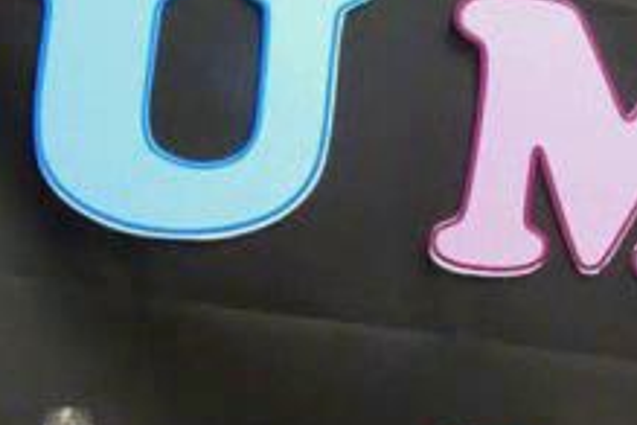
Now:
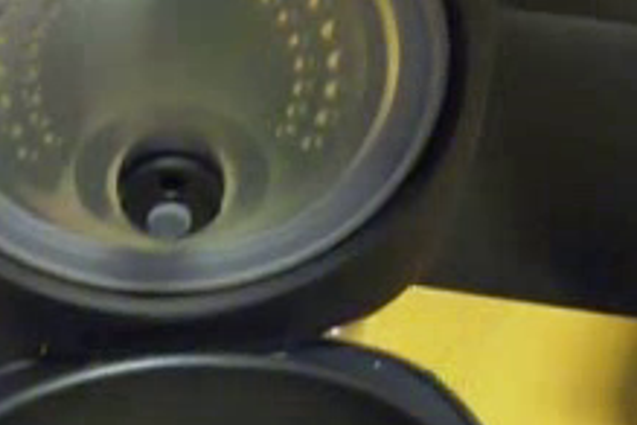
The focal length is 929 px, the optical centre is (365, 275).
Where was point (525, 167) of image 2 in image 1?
out of view
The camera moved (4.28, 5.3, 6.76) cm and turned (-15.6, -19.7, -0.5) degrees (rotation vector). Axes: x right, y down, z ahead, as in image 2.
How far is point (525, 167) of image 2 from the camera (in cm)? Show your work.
Match in image 1: out of view, so can't triangulate
Depth by eye ≈ 80.7 cm
